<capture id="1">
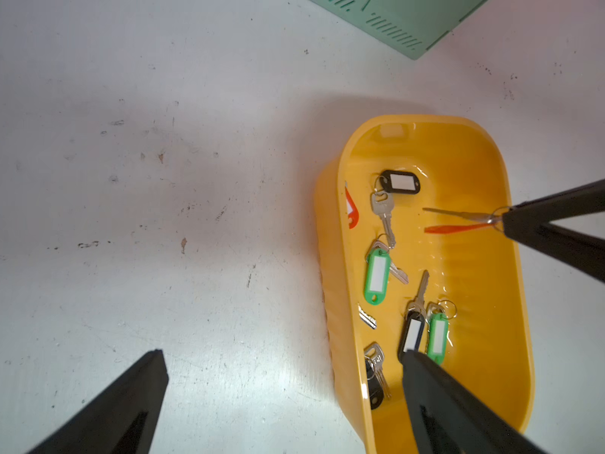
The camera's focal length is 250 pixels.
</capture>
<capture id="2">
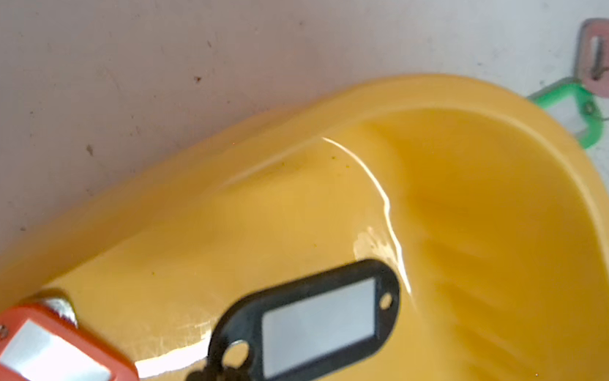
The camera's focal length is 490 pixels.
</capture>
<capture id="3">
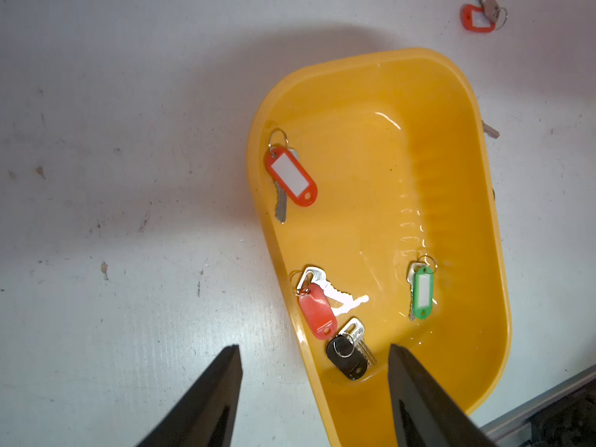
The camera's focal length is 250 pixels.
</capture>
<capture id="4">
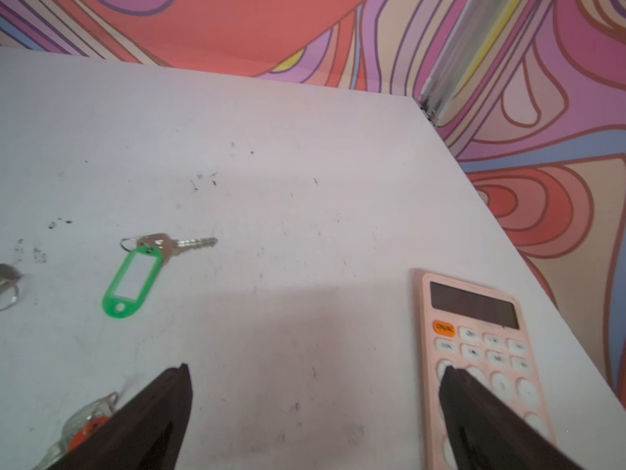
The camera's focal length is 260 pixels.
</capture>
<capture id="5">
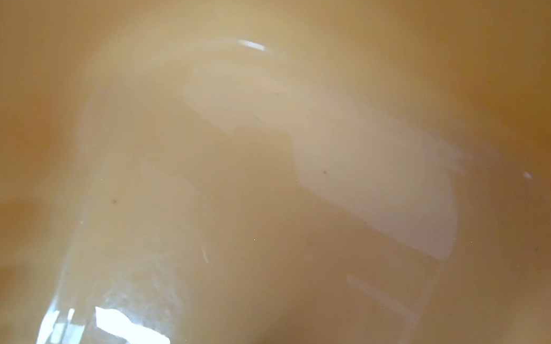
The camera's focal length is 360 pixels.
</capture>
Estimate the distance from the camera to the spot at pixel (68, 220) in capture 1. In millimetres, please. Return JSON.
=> {"value_mm": 155}
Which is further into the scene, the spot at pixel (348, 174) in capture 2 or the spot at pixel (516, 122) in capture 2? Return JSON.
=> {"value": "spot at pixel (348, 174) in capture 2"}
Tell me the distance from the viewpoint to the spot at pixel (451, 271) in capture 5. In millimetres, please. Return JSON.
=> {"value_mm": 96}
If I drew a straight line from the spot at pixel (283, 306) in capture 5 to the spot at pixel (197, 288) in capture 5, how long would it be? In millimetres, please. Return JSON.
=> {"value_mm": 24}
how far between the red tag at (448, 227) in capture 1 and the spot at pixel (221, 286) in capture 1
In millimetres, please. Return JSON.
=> {"value_mm": 226}
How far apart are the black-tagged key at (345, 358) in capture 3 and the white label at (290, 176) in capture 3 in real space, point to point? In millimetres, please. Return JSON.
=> {"value_mm": 151}
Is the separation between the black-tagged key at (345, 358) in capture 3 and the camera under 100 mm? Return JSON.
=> {"value": false}
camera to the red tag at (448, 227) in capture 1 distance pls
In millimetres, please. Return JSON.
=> {"value_mm": 268}
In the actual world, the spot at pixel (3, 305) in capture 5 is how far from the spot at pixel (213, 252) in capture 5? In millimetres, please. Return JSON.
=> {"value_mm": 53}
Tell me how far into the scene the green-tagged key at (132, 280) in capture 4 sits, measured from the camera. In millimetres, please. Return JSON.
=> {"value_mm": 179}
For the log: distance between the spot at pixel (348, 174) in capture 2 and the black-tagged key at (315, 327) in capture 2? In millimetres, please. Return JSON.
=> {"value_mm": 54}
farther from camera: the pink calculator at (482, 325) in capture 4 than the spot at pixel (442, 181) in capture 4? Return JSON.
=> {"value": false}
